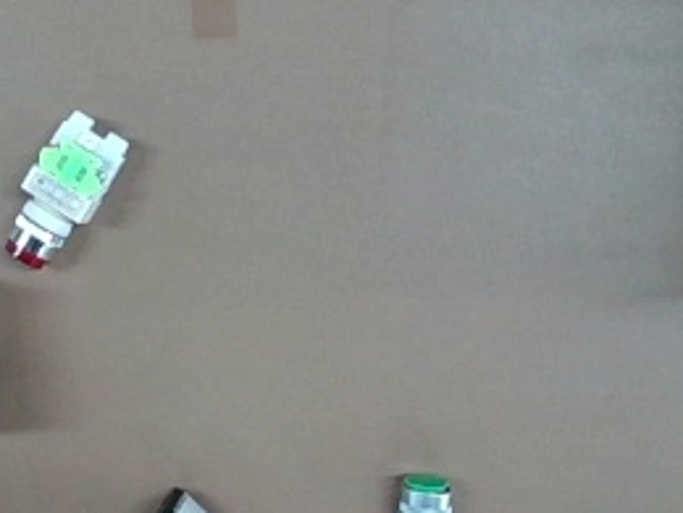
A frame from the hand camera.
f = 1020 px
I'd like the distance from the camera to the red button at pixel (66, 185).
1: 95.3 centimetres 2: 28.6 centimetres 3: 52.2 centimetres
3
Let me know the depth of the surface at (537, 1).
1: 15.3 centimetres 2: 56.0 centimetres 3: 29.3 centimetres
2
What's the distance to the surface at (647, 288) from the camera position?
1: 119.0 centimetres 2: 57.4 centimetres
2
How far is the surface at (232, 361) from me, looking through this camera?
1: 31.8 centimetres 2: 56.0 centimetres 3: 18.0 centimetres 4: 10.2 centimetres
2
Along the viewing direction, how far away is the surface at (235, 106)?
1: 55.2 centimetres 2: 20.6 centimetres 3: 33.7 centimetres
1
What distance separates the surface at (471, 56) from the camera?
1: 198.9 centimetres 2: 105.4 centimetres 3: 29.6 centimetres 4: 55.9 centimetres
4
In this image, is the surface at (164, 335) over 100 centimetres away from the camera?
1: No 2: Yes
1
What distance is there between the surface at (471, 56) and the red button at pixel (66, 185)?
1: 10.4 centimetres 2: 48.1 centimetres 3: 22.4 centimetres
3
